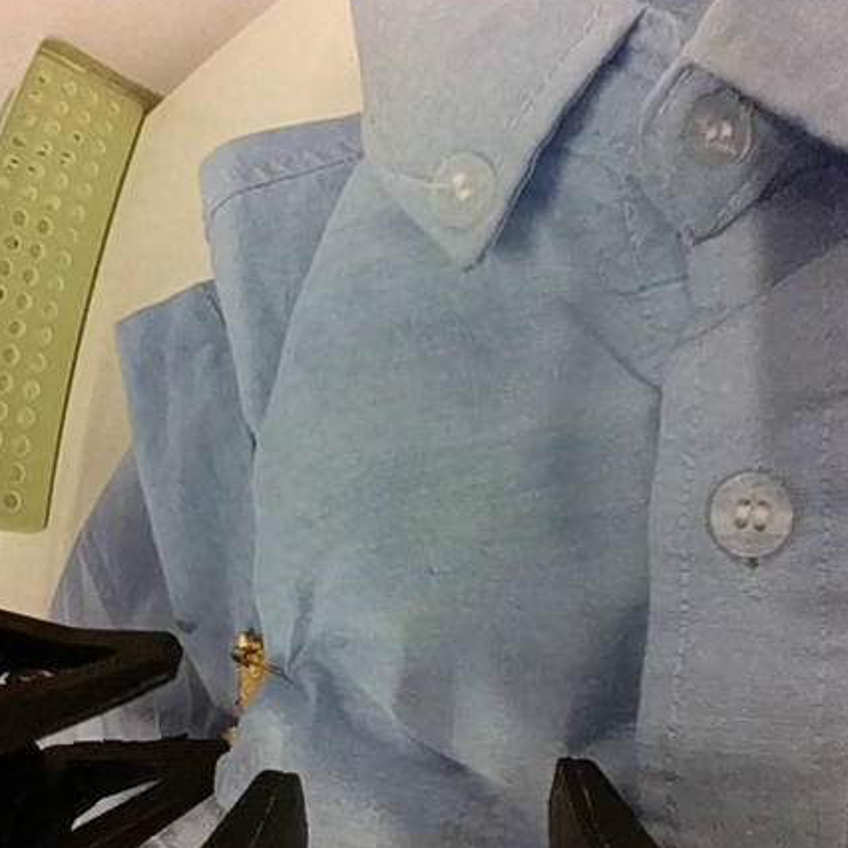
| fingertip distance (the shirt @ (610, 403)) | 6.9 centimeters |
| end effector centering move for the collar | 1.0 centimeters right; 10.2 centimeters up |
| the collar depth along approach from fingertips | 6.1 centimeters |
